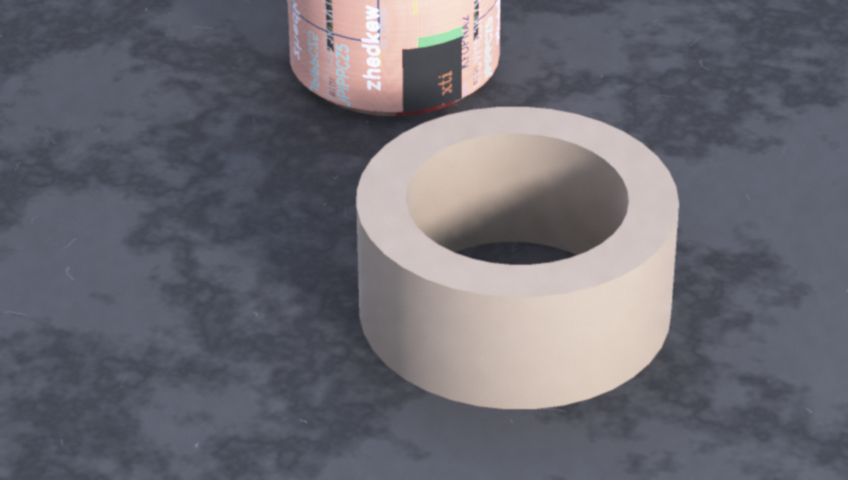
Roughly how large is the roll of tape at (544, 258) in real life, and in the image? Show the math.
Real size ≈ 10.7 cm
Edges: (358, 258), (674, 258)
Size in pixels = 674 - 358 = 316 px
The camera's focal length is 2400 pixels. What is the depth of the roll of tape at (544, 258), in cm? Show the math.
Distance from the camera = focal length · real size / size in pixels = 2400 · 10.7 / 316 = 81.3 cm
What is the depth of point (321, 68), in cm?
93.4
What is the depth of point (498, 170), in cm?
85.7
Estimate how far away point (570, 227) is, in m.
0.865
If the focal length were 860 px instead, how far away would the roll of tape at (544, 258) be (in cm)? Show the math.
Distance from the camera = focal length · real size / size in pixels = 860 · 10.7 / 316 = 29.1 cm
